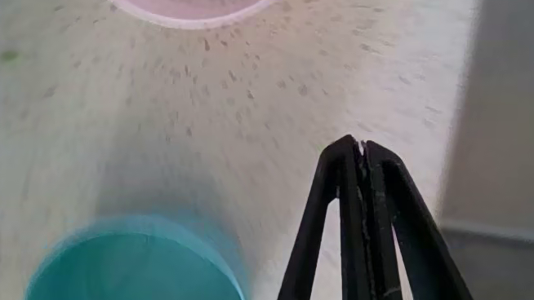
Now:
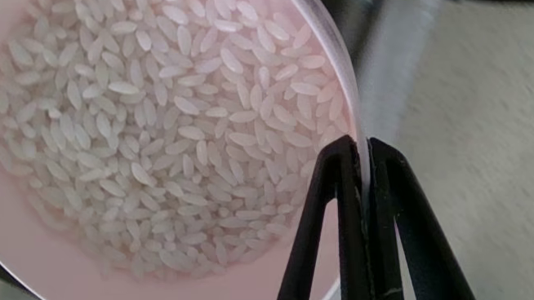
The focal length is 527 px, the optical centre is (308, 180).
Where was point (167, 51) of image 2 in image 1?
out of view
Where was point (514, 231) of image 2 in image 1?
[181, 61]
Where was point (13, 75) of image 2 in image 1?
out of view
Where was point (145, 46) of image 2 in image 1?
out of view
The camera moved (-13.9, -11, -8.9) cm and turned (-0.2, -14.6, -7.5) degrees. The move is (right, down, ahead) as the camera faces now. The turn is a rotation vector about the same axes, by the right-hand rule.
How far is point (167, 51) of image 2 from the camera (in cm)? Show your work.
Same point in image 1: out of view, so can't triangulate
Estimated depth ≈ 16.1 cm
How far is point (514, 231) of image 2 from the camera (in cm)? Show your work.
Same point in image 1: (181, 61)
Lens distortion: small
With the camera's turn undone = (181, 61) rotated by (0.2, 14.6, 7.5) degrees = (333, 55)
Shift in x = 333 − 514 = -181 px
Pixels from centre = 333 − 308 = 25 px
Depth = (focal length × move right − pixels from centre × move ahead) / shift = (527 × (-13.9) − 25 × (-8.9)) / (-181) = (-7325.3 − (-222.5)) / (-181) = -7102.8 / (-181) = 39.2 cm
